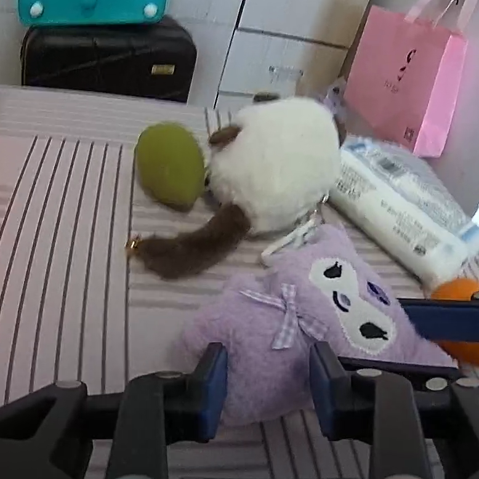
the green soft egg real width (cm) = 4
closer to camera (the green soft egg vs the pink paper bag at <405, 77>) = green soft egg
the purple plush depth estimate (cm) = 19
